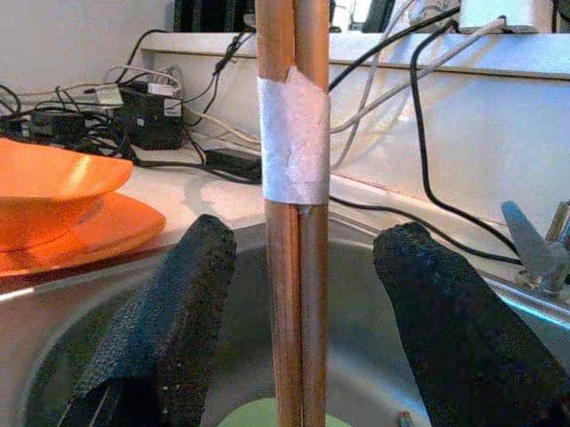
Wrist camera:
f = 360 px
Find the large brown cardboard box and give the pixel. Not visible
depth check: the taped chopsticks vs the spot at 179,381, which is farther The taped chopsticks
What's the camera's distance to the spot at 103,387? (in m) About 0.056 meters
Could you estimate how far the spot at 413,266 is from the camera? (in m) About 0.084 meters
